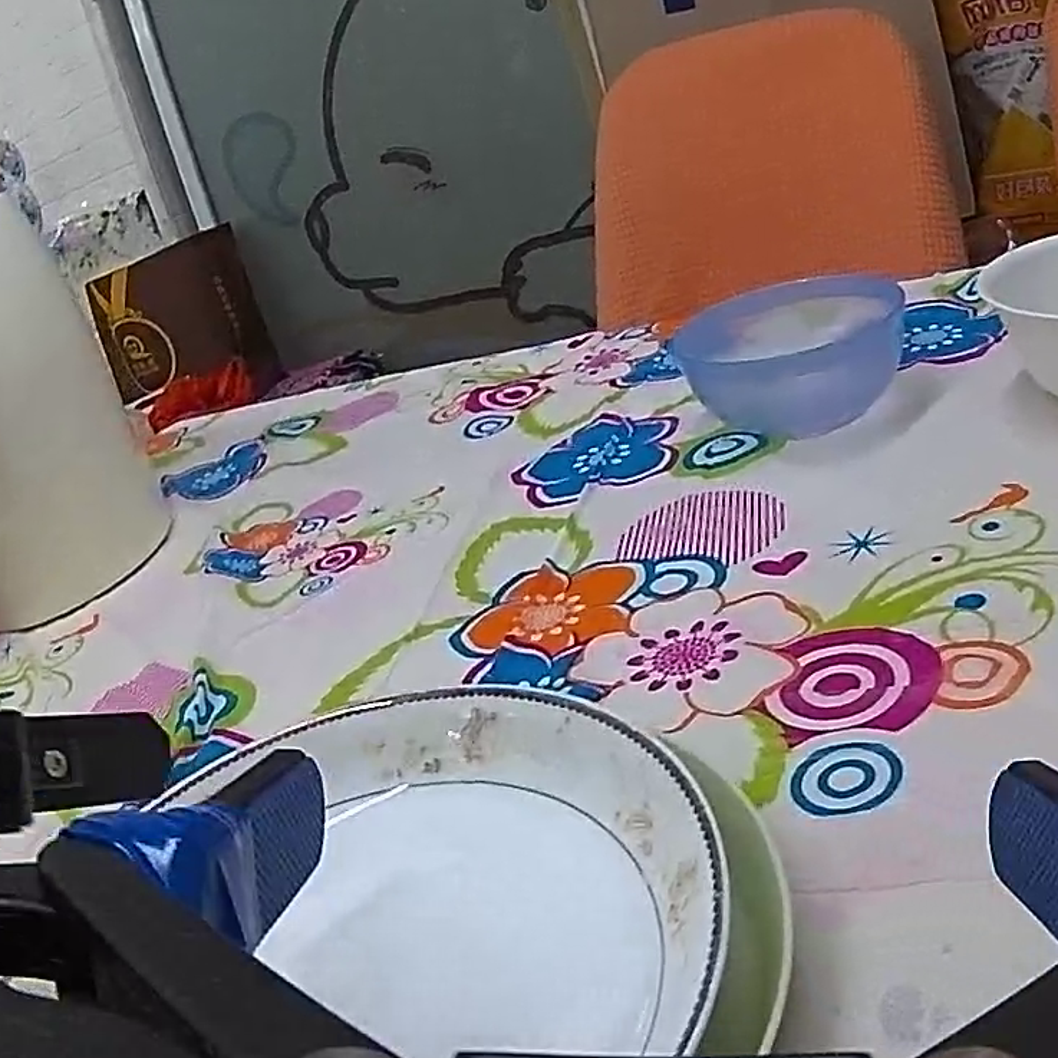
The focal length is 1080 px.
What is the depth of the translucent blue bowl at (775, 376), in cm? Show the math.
Real size ≈ 8.5 cm
Edges: (691, 383), (901, 337)
Size in pixels = √((901 − 691)² + (383 − 337)²) = 215 px
Depth = focal length × real size / size in pixels = 1080 × 8.5 / 215 = 42.7 cm
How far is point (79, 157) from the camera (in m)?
1.769
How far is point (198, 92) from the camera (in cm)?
164.8
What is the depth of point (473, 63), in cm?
152.7
